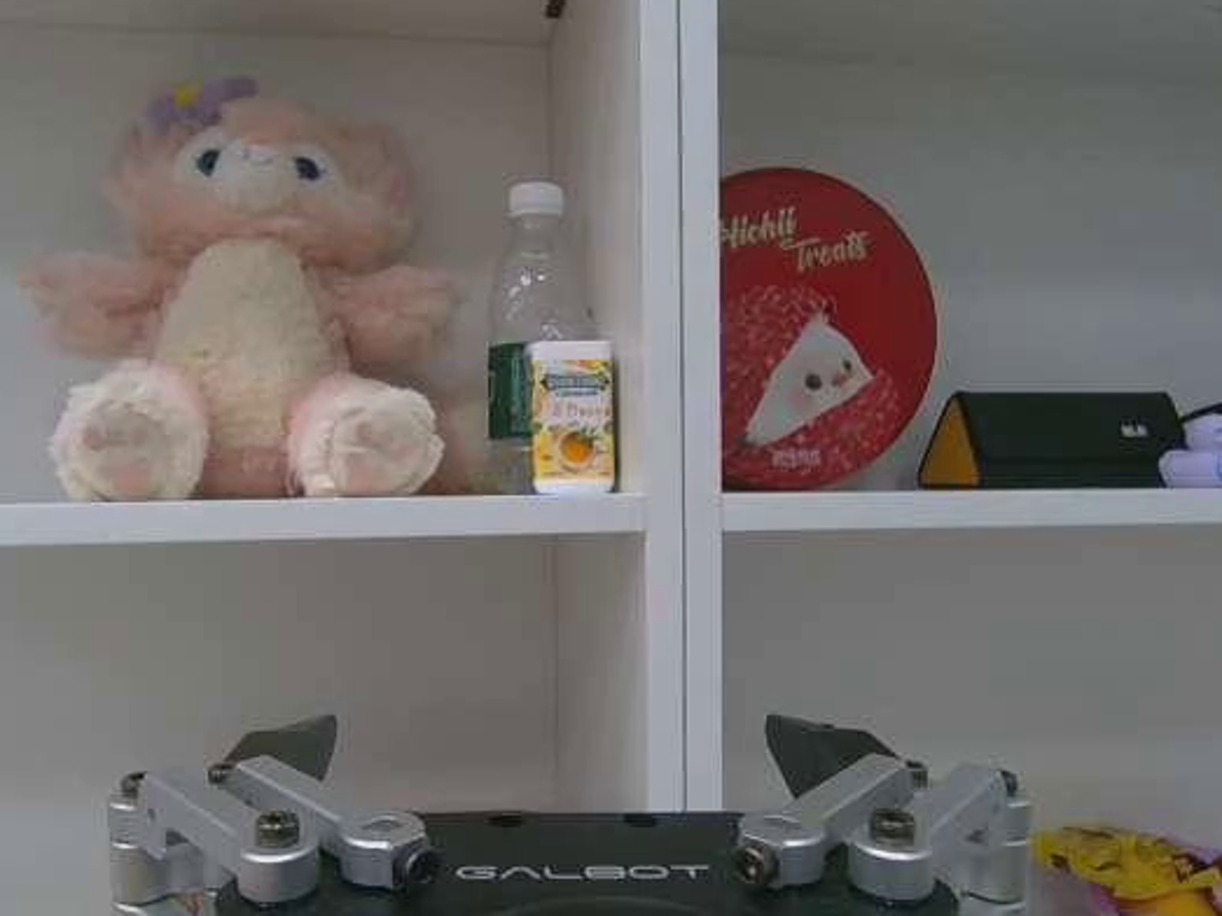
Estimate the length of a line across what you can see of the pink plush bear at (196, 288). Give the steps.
Physical size ~ 23.7 cm
Edge pixels: (31, 292), (447, 284)
Apparent size = sqrt((447 - 31)**2 + (292 - 284)**2) = 416 px
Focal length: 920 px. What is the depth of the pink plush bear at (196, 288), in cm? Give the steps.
Depth = focal length * physical size / apparent size = 920 * 23.7 / 416 = 52.4 cm
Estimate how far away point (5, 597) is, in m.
0.626
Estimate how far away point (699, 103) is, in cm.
43.3
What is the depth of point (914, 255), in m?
0.624
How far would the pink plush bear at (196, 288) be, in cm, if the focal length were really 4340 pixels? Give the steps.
Depth = focal length * physical size / apparent size = 4340 * 23.7 / 416 = 247.3 cm
